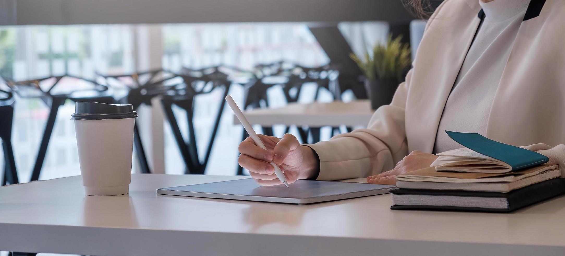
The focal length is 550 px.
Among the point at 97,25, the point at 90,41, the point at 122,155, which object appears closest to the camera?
the point at 122,155

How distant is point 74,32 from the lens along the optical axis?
13.6ft

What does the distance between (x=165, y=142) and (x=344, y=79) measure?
6.23ft

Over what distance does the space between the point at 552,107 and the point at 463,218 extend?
53cm

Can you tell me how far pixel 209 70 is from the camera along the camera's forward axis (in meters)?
3.76

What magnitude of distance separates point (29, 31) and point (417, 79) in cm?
334

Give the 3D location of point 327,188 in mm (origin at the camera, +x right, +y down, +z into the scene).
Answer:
(66, 88, 799)

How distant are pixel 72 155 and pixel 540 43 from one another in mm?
3768

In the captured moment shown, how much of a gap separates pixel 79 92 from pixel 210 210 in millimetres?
2299

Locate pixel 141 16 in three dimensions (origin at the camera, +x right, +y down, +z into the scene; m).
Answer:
(-0.82, -0.65, 3.24)

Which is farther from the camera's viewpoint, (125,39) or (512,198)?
(125,39)

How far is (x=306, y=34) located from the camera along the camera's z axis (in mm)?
5938

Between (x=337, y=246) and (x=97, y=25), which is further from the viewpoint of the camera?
(x=97, y=25)

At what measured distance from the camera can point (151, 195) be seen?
798 millimetres

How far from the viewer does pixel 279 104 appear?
6.27 m

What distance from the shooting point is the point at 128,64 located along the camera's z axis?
4.45 metres

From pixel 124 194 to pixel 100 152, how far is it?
0.08m

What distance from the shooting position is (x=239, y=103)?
5660mm

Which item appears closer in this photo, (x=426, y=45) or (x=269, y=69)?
(x=426, y=45)

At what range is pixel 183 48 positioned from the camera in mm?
5105

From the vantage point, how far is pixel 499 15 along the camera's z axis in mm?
1126

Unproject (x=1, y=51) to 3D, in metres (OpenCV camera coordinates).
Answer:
(-1.86, -0.51, 3.66)

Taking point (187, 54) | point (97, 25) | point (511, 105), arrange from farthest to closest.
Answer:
point (187, 54) > point (97, 25) > point (511, 105)
